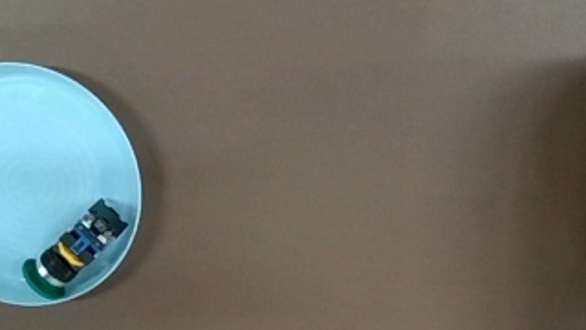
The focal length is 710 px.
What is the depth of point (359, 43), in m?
0.510
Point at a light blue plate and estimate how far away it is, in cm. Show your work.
Location: (11, 149)
Opposite edges: (20, 65), (20, 305)
Size in the image = 305 - 65 = 240 px
Real size ≈ 18.4 cm
Distance from the camera = focal length · real size / size in the image = 710 · 18.4 / 240 = 54.4 cm
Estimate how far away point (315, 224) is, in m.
0.543
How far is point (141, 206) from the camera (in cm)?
54.7
